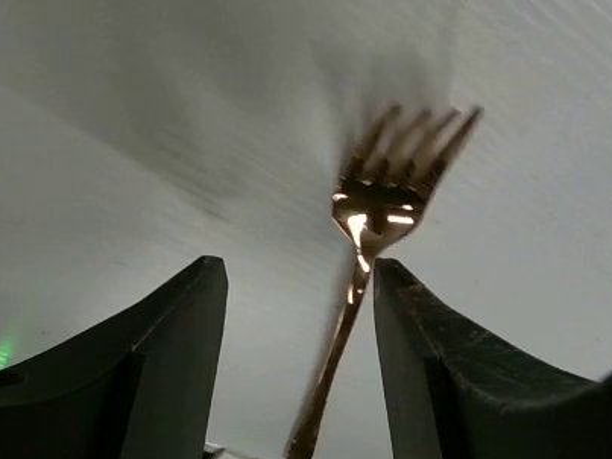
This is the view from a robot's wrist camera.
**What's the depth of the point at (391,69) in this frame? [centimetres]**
11.8 centimetres.

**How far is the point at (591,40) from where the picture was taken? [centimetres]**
11.1 centimetres.

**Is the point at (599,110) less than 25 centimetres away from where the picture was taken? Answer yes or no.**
Yes.

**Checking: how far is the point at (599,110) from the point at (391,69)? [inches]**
1.8 inches.

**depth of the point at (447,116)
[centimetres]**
12.6 centimetres.

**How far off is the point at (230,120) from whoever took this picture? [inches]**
5.1 inches.

